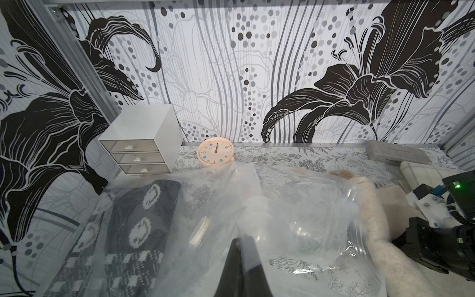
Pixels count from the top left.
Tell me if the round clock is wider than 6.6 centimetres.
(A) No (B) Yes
B
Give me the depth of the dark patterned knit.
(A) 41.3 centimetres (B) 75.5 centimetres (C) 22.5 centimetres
A
